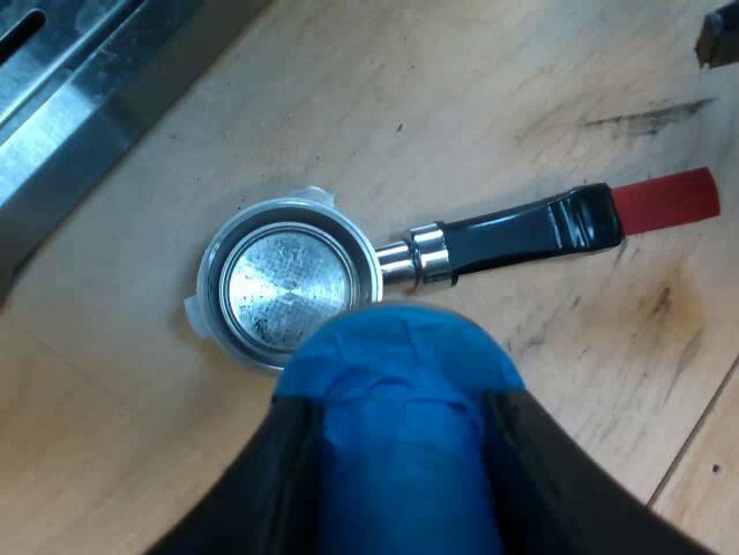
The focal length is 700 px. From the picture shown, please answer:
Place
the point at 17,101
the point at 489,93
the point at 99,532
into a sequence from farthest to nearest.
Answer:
the point at 489,93
the point at 99,532
the point at 17,101

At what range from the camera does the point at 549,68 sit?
0.31 meters

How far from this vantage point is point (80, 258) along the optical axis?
25.1 cm

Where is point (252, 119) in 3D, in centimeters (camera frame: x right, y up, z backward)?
(-4.9, 6.8, -27.3)

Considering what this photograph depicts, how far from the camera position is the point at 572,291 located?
0.965ft

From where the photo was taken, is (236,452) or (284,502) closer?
(284,502)

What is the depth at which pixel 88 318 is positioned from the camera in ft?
0.82

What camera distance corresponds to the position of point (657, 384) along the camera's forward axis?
11.68 inches

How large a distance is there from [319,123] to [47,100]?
0.10 m

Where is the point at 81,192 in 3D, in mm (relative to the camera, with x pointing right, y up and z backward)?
(-97, 33, -230)

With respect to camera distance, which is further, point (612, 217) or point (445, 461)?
point (612, 217)

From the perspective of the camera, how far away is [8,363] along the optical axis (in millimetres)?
241

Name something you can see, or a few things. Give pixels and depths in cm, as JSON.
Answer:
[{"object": "pale wooden table", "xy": [520, 93], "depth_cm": 30.2}]

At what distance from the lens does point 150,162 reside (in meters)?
0.26

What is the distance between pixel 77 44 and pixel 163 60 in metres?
0.03

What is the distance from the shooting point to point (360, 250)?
0.767ft

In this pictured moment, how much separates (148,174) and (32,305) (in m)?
0.06

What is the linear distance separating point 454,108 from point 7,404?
0.20 metres
